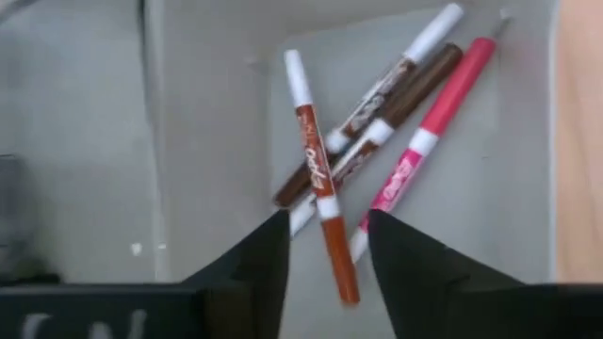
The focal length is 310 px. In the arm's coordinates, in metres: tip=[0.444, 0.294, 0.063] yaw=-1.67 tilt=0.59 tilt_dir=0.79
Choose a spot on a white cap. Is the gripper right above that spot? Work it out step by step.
White cap: pixel (296, 73)
Going straight down, the gripper lands at: (377, 208)
Gap right in the image ≈ -0.040 m
Gap up in the image ≈ 0.074 m
Image right, in the arm's axes = (cos(yaw), sin(yaw)) = (cos(-1.67), sin(-1.67)) = (-0.099, -0.995)
Image up, in the arm's axes = (-sin(yaw), cos(yaw)) = (0.995, -0.099)
Move = gap right × image right + gap up × image up = -0.040 × (-0.099, -0.995) + 0.074 × (0.995, -0.099) = (0.078, 0.032) m
Target = tip + move = (0.444, 0.294) + (0.078, 0.032) = (0.522, 0.326) m
Distance to move = √(0.078² + 0.032²) = 0.084 m
Lined up (within 0.02 m)? 0.084 ≥ 0.02, so no
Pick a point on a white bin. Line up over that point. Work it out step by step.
White bin: pixel (133, 217)
Going straight down, the gripper lands at: (377, 208)
Gap right in the image ≈ -0.192 m
Gap up in the image ≈ -0.014 m
Image right, in the arm's axes = (cos(yaw), sin(yaw)) = (cos(-1.67), sin(-1.67)) = (-0.099, -0.995)
Image up, in the arm's axes = (-sin(yaw), cos(yaw)) = (0.995, -0.099)
Move = gap right × image right + gap up × image up = -0.192 × (-0.099, -0.995) + (-0.014) × (0.995, -0.099) = (0.005, 0.192) m
Target = tip + move = (0.444, 0.294) + (0.005, 0.192) = (0.449, 0.486) m
Distance to move = √(0.005² + 0.192²) = 0.192 m
Already lined up (within 0.02 m)? 0.192 ≥ 0.02, so no
